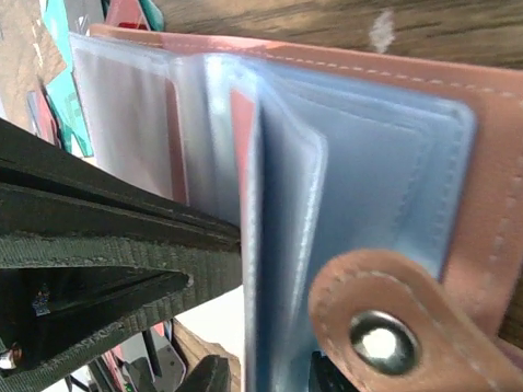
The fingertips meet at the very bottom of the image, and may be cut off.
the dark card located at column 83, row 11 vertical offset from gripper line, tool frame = up 8cm
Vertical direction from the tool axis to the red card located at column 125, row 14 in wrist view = up
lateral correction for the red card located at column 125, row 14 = left
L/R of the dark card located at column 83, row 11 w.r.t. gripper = left
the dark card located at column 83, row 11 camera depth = 18cm
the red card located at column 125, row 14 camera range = 14cm
